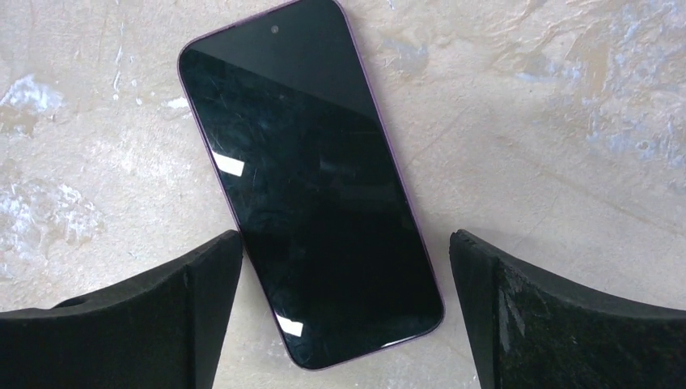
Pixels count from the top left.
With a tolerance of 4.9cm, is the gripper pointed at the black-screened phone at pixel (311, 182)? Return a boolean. true
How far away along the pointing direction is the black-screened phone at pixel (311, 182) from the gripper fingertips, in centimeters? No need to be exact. 2
